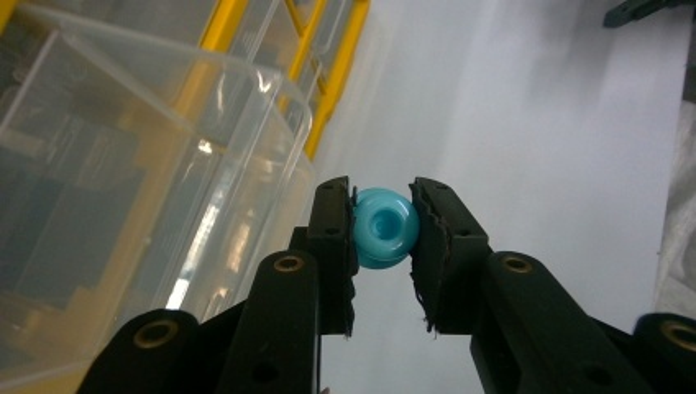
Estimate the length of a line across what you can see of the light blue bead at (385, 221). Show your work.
Real size ~ 2.1 cm
Edge pixels: (385, 189), (385, 268)
Size in the image = 268 - 189 = 79 px
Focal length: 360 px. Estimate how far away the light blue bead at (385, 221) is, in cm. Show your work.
Depth = focal length * real size / size in the image = 360 * 2.1 / 79 = 9.6 cm
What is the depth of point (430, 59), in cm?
40.5
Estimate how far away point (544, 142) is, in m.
0.369
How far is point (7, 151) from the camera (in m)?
0.101
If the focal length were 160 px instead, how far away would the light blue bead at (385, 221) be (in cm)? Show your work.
Depth = focal length * real size / size in the image = 160 * 2.1 / 79 = 4.3 cm
